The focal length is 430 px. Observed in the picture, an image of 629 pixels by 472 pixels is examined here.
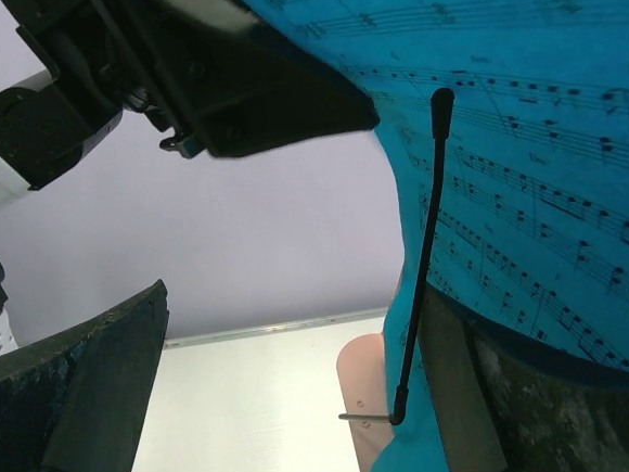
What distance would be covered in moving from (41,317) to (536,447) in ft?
2.98

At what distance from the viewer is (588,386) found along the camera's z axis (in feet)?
0.20

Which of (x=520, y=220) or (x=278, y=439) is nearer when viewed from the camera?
(x=520, y=220)

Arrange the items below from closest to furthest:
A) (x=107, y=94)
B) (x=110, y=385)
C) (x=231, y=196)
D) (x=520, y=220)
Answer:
1. (x=110, y=385)
2. (x=520, y=220)
3. (x=107, y=94)
4. (x=231, y=196)

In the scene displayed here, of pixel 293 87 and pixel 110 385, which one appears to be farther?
pixel 293 87

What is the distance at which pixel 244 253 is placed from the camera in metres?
0.81

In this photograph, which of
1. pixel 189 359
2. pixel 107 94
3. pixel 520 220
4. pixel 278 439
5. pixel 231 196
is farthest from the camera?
pixel 189 359

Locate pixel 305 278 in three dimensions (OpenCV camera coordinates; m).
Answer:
(-0.019, 0.086, 0.871)

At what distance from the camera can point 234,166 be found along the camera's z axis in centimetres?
70.7

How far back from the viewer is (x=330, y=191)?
0.77 meters

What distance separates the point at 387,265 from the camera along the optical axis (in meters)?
0.90

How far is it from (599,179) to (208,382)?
749 mm

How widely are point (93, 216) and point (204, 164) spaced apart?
0.21 meters

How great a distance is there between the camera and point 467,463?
10.1 centimetres

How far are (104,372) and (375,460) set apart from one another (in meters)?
0.16

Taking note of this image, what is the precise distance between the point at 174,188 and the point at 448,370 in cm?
65.8

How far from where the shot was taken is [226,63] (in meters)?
0.16

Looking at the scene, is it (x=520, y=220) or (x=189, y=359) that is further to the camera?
(x=189, y=359)

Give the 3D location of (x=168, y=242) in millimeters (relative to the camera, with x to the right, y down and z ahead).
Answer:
(-261, 12, 756)

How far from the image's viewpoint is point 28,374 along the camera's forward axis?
76 mm

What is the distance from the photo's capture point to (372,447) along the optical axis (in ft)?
0.71

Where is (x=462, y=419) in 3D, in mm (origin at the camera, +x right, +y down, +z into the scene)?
(36, 45, 104)

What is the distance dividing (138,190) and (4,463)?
0.68 m
